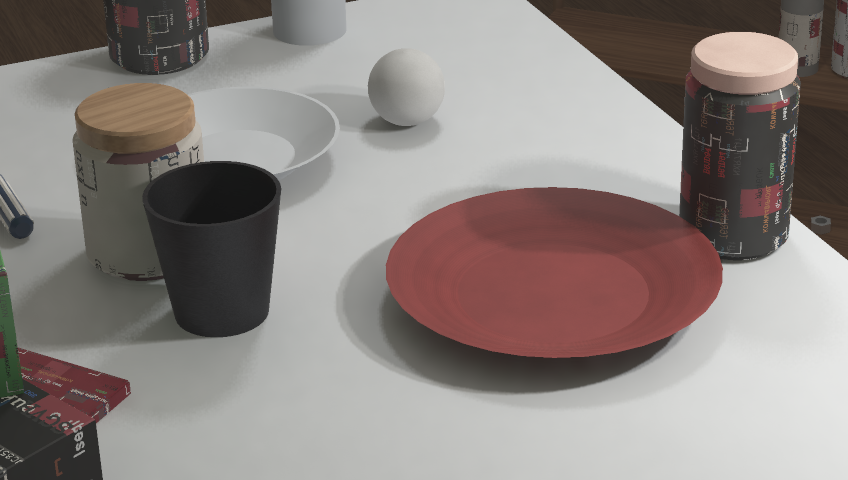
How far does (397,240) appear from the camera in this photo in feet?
4.194

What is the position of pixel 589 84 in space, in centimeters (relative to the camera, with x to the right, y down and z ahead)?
(12.7, -11.9, 152.8)

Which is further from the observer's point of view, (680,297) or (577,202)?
(577,202)

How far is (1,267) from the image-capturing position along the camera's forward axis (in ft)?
3.447

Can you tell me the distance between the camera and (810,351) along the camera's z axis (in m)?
1.196

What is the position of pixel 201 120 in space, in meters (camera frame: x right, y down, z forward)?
(-0.163, -0.088, 1.464)

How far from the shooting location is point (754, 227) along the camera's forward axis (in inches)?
50.13

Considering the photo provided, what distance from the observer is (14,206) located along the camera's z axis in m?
1.341

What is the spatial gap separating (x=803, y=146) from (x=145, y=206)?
1906 millimetres

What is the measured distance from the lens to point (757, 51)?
4.105 feet

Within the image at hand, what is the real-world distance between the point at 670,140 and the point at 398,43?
0.883ft

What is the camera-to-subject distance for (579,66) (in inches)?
61.30

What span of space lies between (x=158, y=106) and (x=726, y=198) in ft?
1.195

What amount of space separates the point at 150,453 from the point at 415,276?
0.222m

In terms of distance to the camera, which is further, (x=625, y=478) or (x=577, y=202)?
(x=577, y=202)

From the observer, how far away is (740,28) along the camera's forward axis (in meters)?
3.331

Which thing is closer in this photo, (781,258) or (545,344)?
(545,344)
